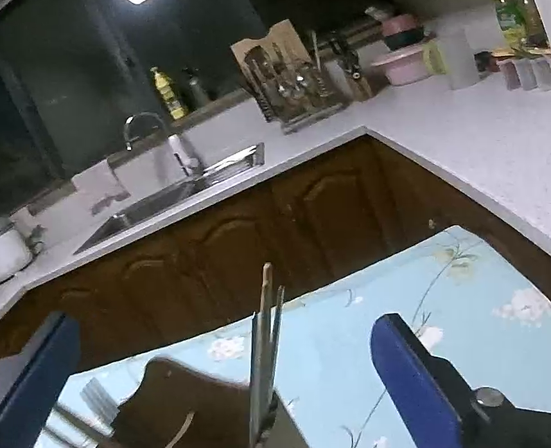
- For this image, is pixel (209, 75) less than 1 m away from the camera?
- no
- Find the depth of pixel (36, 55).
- about 1.72 m
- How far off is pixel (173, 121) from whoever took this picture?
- about 1.73 m
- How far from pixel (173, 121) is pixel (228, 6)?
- about 0.63 m
